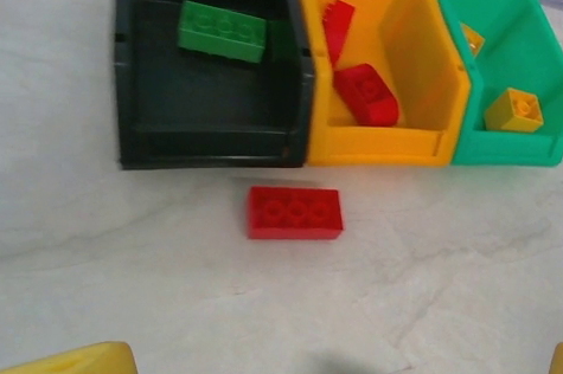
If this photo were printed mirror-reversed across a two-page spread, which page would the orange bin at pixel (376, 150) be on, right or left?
left
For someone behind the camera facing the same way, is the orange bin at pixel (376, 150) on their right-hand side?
yes
